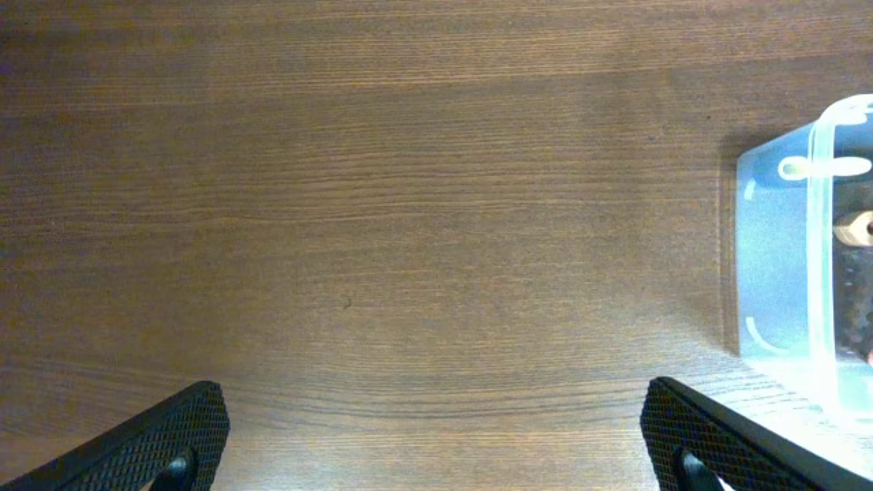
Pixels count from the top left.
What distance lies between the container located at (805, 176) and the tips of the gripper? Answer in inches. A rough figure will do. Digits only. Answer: 11
